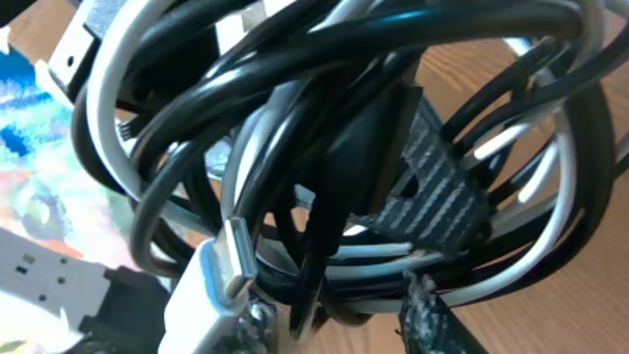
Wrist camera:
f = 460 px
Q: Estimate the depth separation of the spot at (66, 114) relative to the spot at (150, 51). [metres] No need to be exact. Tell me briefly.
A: Approximately 0.80 m.
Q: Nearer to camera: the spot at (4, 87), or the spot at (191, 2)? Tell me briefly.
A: Going with the spot at (191, 2).
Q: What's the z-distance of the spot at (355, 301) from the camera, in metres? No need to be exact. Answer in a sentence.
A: I'd estimate 0.12 m.
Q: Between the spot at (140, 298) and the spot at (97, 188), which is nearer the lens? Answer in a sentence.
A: The spot at (140, 298) is in front.
